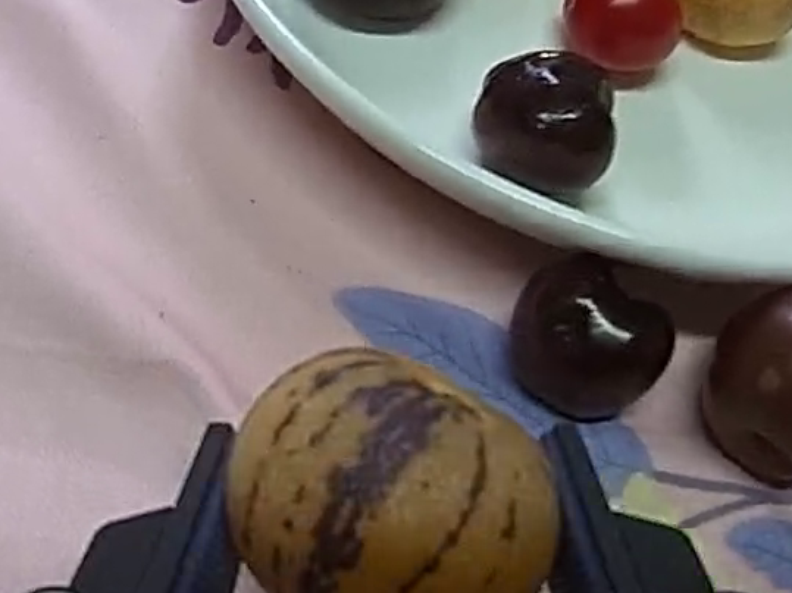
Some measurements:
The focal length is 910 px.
If the dark cherry-like fruit at 591,335 is the target, which direction of camera turn would worsen the aim, left or right?
[A] left
[B] right
A

If the right half of the photo were blacked out, could you still see the dark cherry-like fruit at 591,335?
[A] no
[B] yes
A

